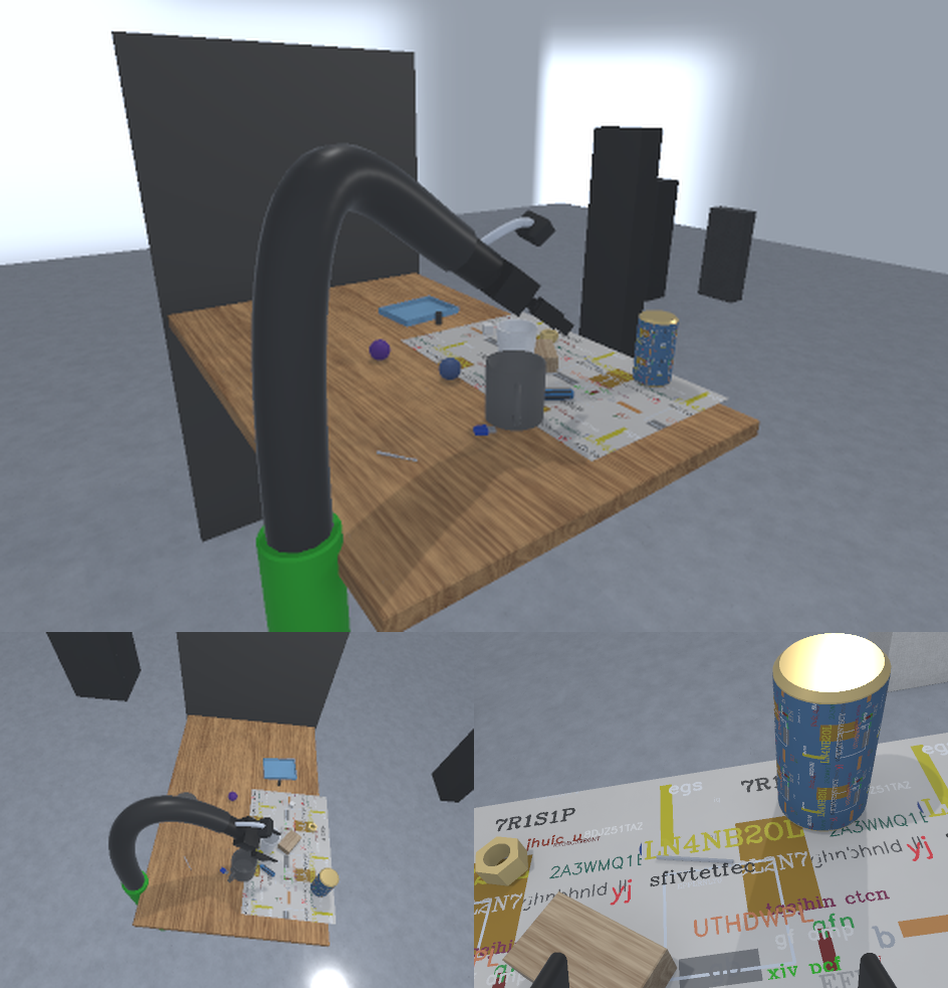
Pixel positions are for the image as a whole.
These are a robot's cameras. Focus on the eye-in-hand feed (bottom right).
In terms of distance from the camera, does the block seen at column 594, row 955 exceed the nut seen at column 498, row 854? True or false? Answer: False
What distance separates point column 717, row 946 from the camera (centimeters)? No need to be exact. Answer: 29 centimeters
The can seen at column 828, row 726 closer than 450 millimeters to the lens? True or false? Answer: True
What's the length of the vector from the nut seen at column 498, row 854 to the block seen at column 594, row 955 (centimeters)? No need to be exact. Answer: 14 centimeters
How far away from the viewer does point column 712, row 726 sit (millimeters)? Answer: 1401 millimeters
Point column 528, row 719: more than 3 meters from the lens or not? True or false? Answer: False
